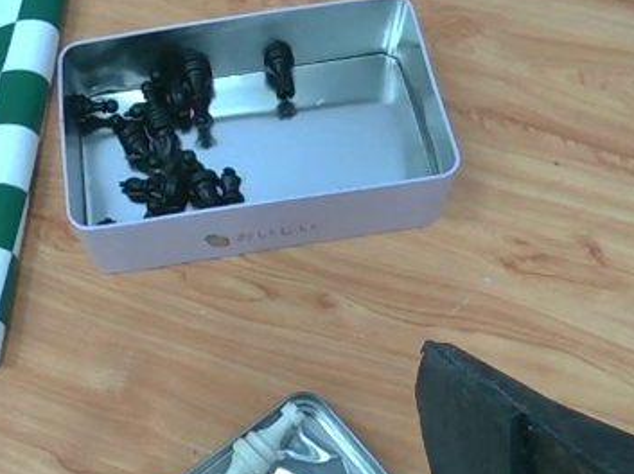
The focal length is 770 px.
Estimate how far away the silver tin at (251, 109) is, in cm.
42.4
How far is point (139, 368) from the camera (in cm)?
38.5
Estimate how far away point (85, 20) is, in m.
0.48
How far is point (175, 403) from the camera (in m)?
0.38
